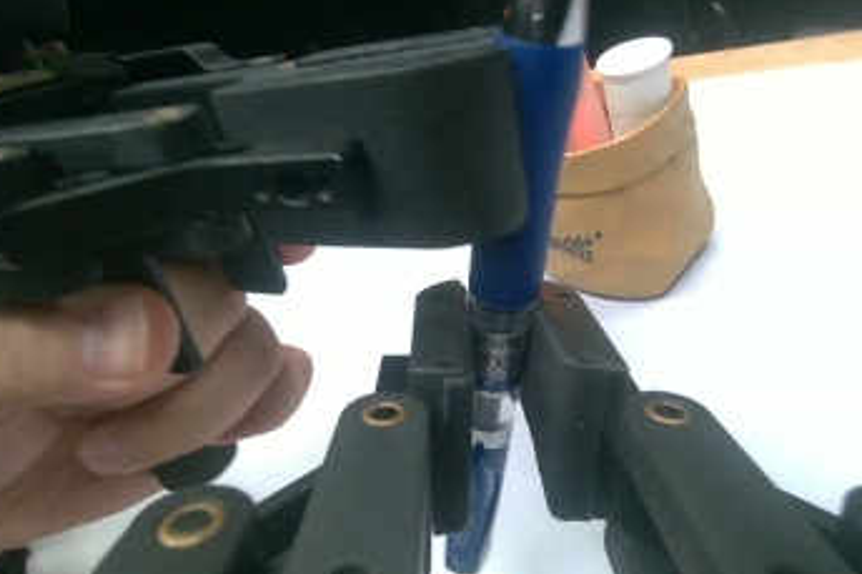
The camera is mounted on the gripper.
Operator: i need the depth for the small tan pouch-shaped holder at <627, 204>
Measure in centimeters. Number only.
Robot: 21
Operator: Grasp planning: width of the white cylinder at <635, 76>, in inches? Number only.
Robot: 1
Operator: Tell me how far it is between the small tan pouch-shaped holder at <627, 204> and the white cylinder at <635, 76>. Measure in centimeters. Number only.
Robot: 5
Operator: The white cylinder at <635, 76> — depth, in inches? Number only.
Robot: 8
